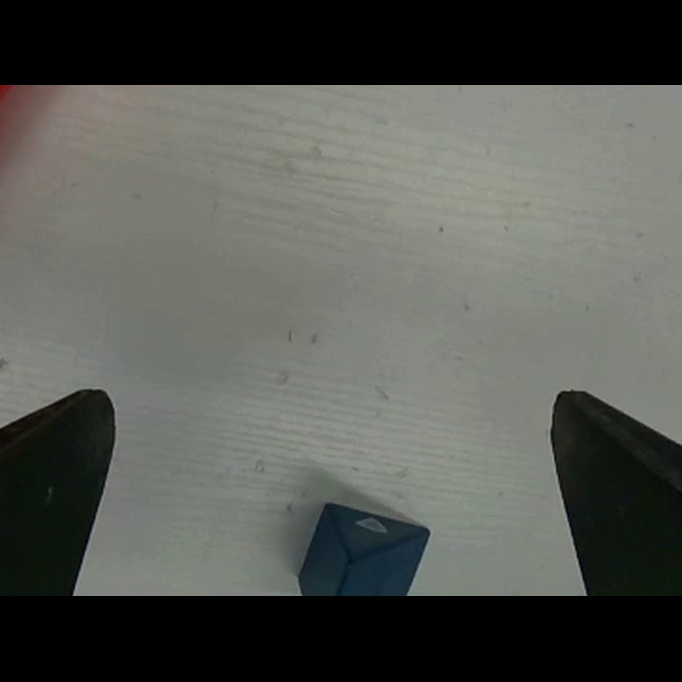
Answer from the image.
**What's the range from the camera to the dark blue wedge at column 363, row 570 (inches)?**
approx. 8.7 in

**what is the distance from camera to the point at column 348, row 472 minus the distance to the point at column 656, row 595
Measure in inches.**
approx. 5.9 in

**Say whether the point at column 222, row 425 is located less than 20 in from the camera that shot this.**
yes

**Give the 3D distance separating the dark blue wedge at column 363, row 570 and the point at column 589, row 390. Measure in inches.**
approx. 4.1 in

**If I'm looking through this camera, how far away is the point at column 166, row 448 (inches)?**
approx. 9.3 in

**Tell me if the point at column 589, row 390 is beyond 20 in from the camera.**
no

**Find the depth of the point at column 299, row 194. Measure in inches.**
approx. 9.0 in

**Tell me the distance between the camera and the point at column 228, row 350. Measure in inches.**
approx. 9.2 in

